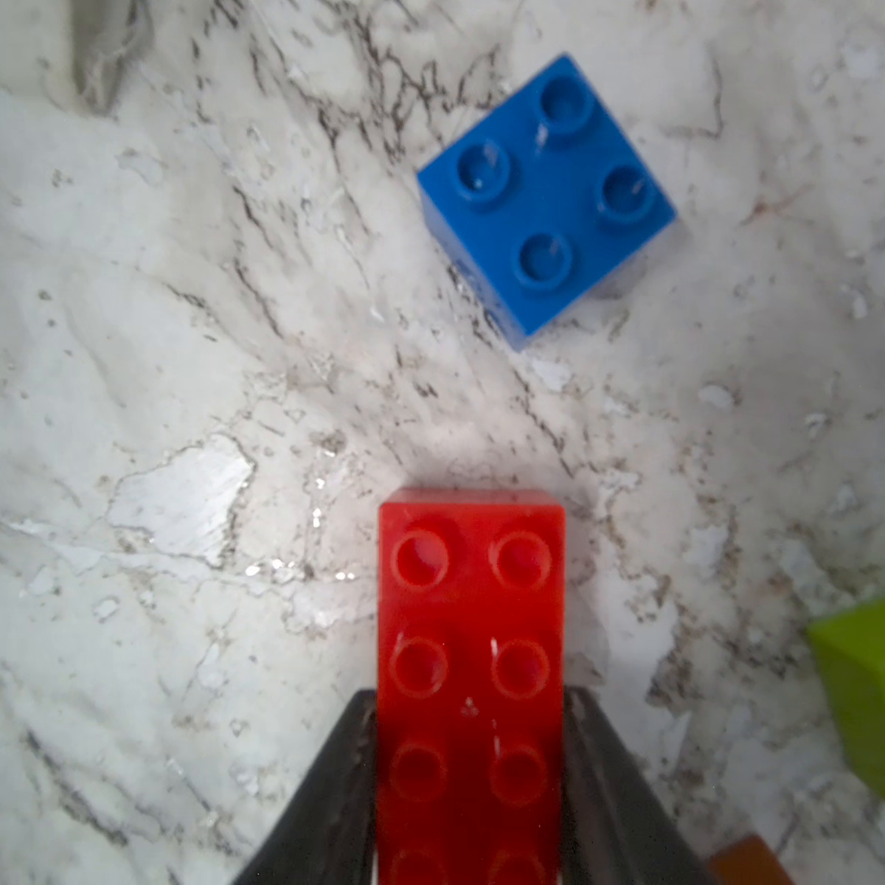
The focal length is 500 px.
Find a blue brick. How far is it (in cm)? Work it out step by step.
Location: (543, 196)
Endpoints: (477, 124), (604, 278)
Apparent span = sqrt((604 - 477)^2 + (278 - 124)^2) = 200 px
Actual span ≈ 3.1 cm
Depth = focal length * actual span / apparent span = 500 * 3.1 / 200 = 7.8 cm
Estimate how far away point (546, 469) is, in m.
0.101
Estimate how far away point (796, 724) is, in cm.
10.1
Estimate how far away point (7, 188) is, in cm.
10.1
